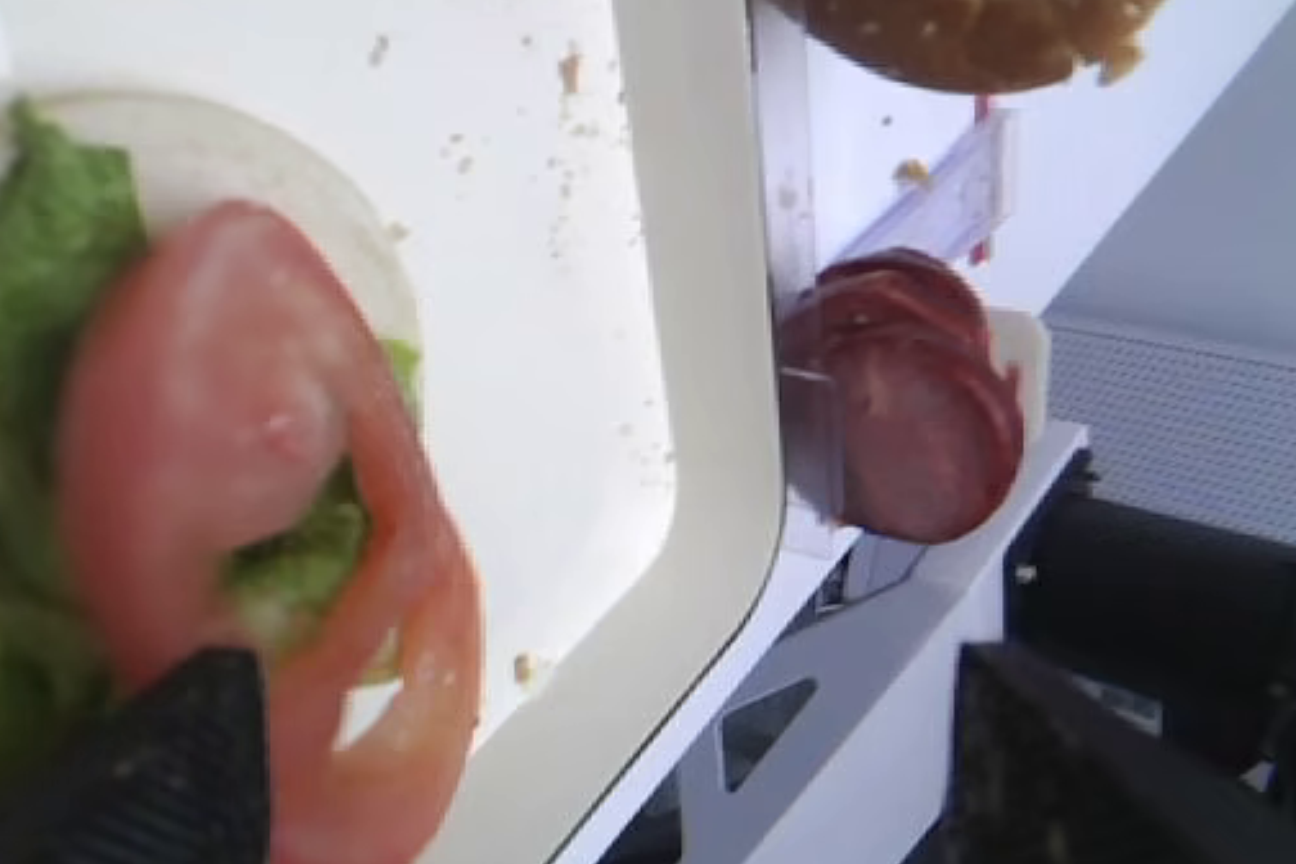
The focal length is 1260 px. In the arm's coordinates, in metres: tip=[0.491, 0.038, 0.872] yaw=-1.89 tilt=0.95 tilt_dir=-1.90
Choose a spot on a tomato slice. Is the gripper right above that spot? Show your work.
Tomato slice: at (243, 479)
Where the gripper would land: (267, 596)
Offset right in the image: about -0.002 m
Offset up in the image: about 0.015 m
Image right, in the arm's axes = (cos(yaw), sin(yaw)) = (cos(-1.89), sin(-1.89)) = (-0.314, -0.949)
Image up, in the arm's axes = (-sin(yaw), cos(yaw)) = (0.949, -0.314)
Move = offset right * image right + offset up * image up = -0.002 * (-0.314, -0.949) + 0.015 * (0.949, -0.314) = (0.015, -0.003) m
New position = tip + move = (0.491, 0.038) + (0.015, -0.003) = (0.506, 0.035) m
Distance to move = sqrt(0.015^2 + (-0.003)^2) = 0.015 m
Lined up (within 0.02 m)? 0.015 < 0.02, so yes
